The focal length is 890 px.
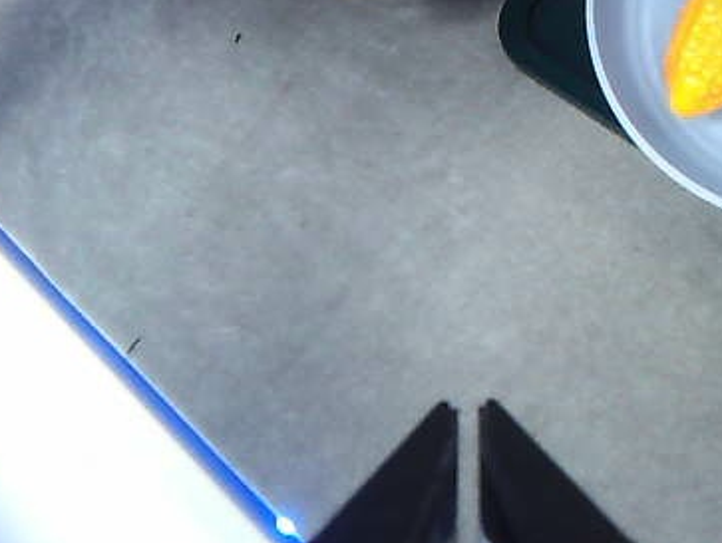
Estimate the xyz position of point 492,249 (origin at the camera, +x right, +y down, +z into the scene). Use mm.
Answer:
(55, -9, 370)

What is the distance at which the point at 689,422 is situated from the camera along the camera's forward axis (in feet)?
1.058

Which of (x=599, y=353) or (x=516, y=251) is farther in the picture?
(x=516, y=251)

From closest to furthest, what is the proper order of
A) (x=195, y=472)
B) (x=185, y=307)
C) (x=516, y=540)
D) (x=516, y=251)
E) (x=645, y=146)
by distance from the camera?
(x=516, y=540), (x=645, y=146), (x=516, y=251), (x=195, y=472), (x=185, y=307)

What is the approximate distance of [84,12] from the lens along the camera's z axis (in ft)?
1.649

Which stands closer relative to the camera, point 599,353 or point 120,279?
point 599,353

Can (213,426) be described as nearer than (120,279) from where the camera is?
Yes

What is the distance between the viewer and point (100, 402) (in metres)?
0.430

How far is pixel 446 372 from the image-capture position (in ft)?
1.202

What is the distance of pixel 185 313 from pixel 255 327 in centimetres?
3.8

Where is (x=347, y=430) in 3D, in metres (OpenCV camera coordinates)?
(-0.005, 0.066, 0.379)

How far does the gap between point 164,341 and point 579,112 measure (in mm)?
215

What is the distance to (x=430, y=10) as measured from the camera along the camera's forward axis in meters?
0.410

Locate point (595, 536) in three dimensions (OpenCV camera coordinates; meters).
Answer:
(0.022, 0.024, 0.083)

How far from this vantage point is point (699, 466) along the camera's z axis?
0.318 meters

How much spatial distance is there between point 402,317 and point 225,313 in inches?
3.42

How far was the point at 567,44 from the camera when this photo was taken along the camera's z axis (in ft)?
1.227

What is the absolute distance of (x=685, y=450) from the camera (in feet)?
1.053

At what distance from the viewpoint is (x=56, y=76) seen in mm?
499

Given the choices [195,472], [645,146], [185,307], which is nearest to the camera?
[645,146]

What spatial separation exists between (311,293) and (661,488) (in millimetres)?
168

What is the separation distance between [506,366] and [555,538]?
27.6 centimetres

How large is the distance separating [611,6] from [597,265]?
0.105 meters
